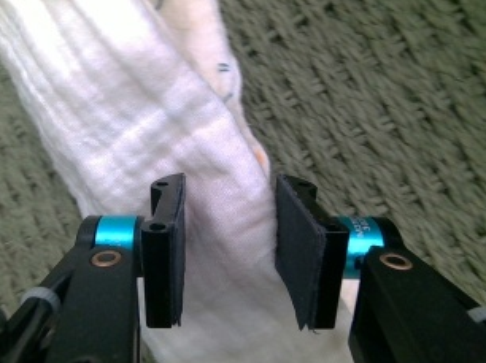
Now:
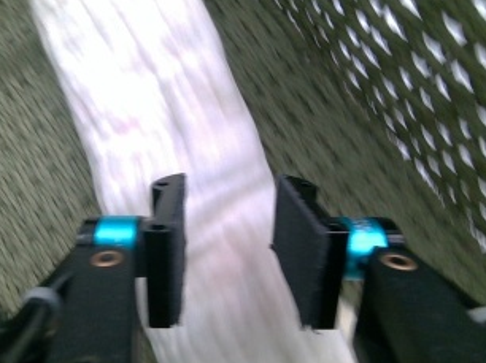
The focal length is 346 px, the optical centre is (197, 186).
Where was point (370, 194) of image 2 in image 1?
out of view
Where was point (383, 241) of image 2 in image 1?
on the gripper
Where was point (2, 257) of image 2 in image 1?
[28, 127]
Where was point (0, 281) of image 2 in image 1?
[27, 153]
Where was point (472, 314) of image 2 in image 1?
on the gripper
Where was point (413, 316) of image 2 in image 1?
on the gripper
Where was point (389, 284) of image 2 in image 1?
on the gripper
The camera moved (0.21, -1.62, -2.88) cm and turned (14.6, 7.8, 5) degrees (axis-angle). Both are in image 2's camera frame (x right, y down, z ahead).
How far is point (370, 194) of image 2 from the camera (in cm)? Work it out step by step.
In image 1: out of view, so can't triangulate
Depth by eye ≈ 15.9 cm
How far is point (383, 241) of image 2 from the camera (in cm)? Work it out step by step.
In image 1: it moves with the camera, so can't triangulate
Depth by eye ≈ 7.7 cm
